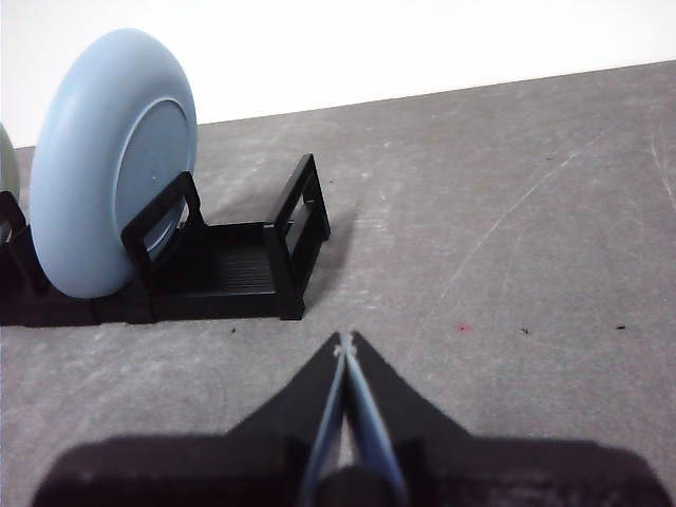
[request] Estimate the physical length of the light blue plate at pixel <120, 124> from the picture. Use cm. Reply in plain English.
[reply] That's around 17.4 centimeters.
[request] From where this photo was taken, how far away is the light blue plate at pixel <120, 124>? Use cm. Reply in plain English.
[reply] Looks like 29.4 centimeters.
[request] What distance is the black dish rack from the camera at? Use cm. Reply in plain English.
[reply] Depth: 39.5 centimeters.
